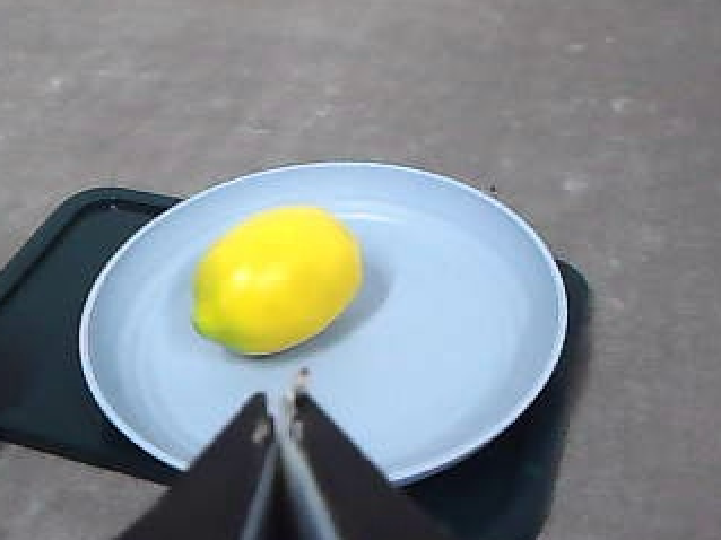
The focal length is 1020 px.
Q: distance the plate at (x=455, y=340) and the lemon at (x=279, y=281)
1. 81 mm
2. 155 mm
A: 1.
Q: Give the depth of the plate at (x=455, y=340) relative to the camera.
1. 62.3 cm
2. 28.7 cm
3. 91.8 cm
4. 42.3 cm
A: 4.
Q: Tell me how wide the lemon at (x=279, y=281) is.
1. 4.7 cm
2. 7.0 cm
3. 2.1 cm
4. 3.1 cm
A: 2.
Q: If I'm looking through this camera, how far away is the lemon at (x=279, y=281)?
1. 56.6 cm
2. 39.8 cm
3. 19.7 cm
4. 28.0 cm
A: 2.
